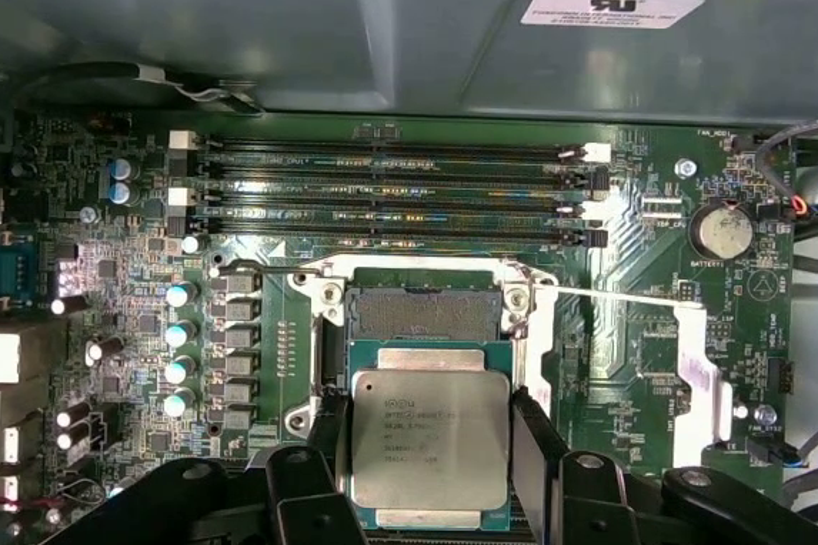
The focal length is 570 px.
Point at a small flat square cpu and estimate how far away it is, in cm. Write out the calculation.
Location: (430, 441)
Edge pixels: (430, 371), (430, 510)
Size in the image = 510 - 371 = 139 px
True size ≈ 3.8 cm
Depth = focal length · true size / size in the image = 570 · 3.8 / 139 = 15.6 cm
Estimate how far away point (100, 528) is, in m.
0.084
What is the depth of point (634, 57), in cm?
13.9
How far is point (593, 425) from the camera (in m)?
0.222
